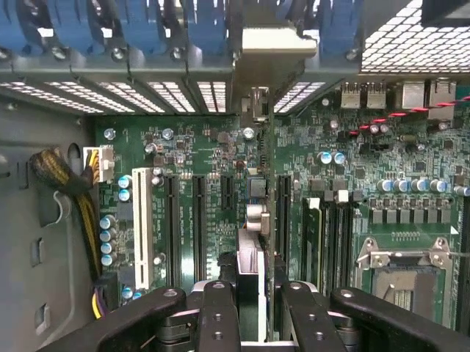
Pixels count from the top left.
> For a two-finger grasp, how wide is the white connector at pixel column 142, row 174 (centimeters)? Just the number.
1.3
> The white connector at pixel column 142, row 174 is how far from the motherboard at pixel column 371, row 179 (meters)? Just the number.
0.166
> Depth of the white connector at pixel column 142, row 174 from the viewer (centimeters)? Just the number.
19.7
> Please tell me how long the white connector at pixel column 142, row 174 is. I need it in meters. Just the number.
0.086
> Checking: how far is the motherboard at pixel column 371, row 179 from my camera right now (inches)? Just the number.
8.5
